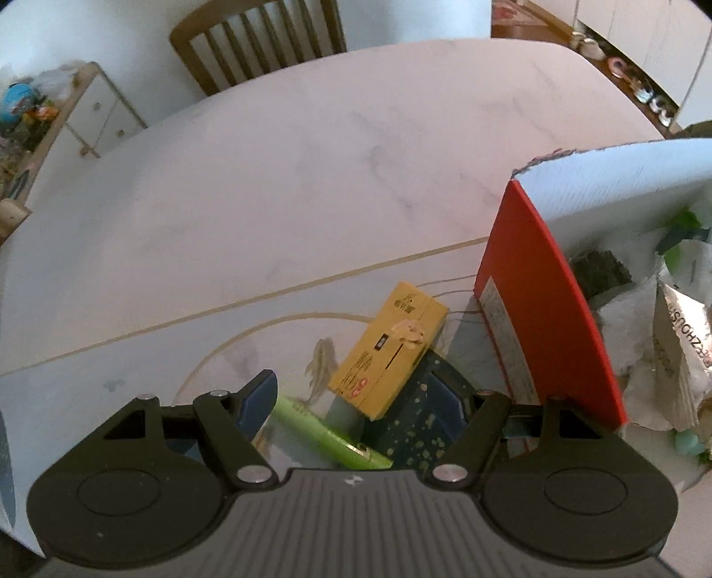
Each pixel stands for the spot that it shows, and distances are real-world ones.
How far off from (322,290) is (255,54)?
875 millimetres

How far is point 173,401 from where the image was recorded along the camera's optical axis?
0.636ft

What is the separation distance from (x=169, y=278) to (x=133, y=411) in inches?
7.31

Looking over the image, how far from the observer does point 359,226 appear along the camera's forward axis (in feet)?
0.72

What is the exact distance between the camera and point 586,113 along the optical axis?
0.24 meters

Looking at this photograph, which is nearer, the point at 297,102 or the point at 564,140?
the point at 564,140

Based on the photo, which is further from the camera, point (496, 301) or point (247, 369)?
point (247, 369)

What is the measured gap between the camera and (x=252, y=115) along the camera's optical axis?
28.0 cm

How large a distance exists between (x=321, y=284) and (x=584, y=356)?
16.2 cm

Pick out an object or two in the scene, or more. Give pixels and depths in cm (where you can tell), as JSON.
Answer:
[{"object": "pale marble-look worktop", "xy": [311, 177], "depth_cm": 24.0}, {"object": "wooden slat-back chair", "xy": [258, 40], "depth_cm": 66.4}, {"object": "foil packet", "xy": [681, 351]}, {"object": "open red cardboard box", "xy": [547, 320], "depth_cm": 9.1}]

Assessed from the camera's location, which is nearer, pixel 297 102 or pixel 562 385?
pixel 562 385

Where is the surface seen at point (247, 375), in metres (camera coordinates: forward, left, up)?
(0.194, 0.069, -0.049)

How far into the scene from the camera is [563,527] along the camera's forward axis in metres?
0.04

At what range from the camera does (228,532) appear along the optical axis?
0.128 feet

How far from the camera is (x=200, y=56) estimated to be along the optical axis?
0.65 meters

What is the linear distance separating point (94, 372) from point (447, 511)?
0.29 m

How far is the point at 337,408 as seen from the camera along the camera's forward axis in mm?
181

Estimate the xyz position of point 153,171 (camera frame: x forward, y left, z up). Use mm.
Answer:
(276, 212, 129)
